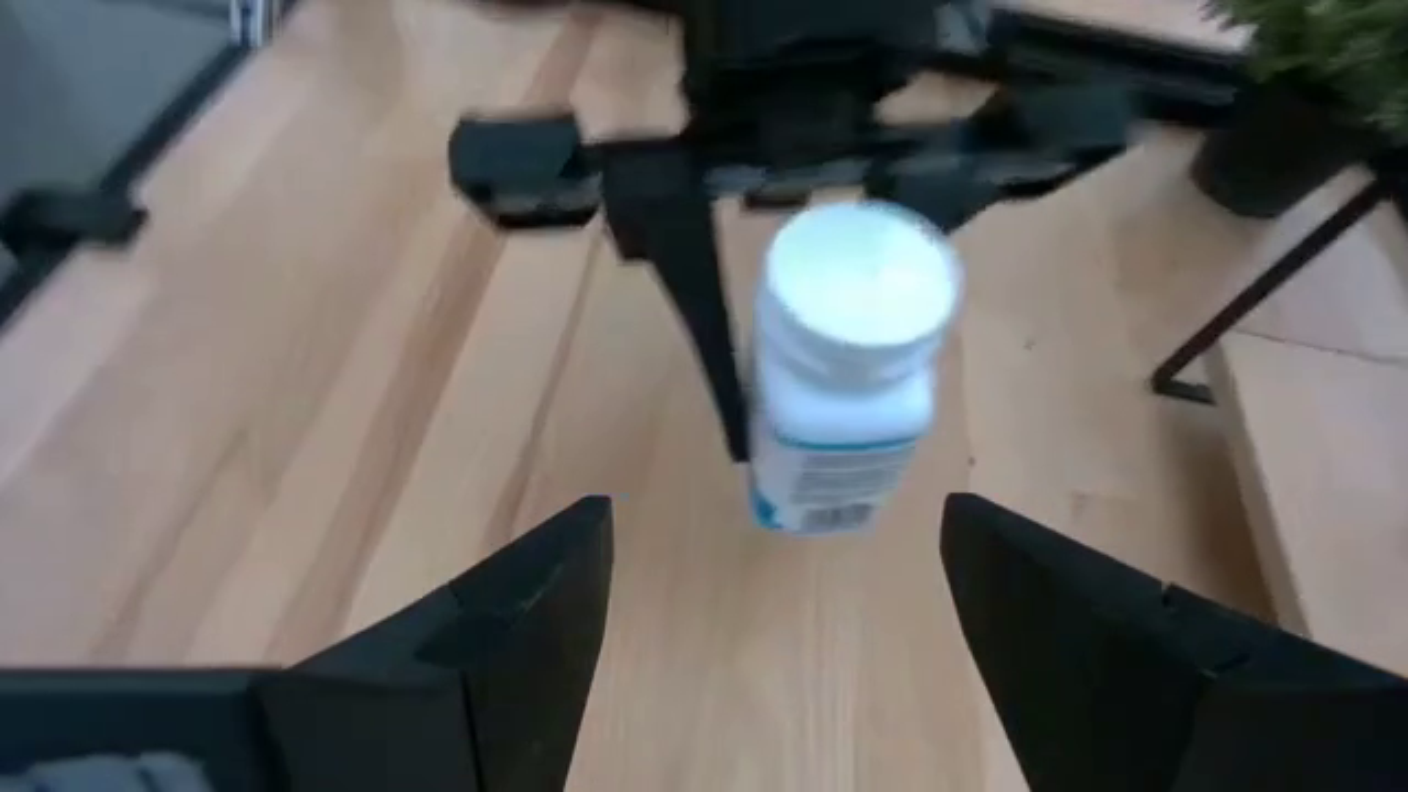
Let's figure out how wide the white bottle is.
about 3.9 centimeters

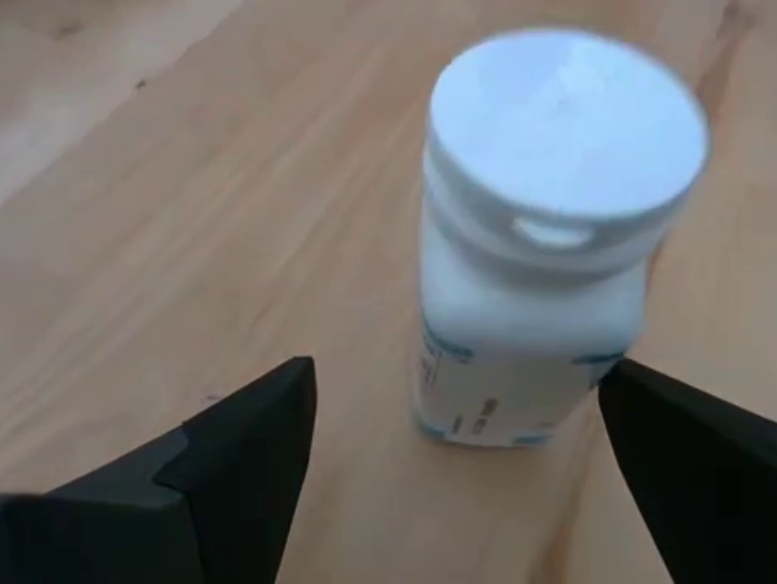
Let's figure out how wide the white cap is.
about 3.6 centimeters

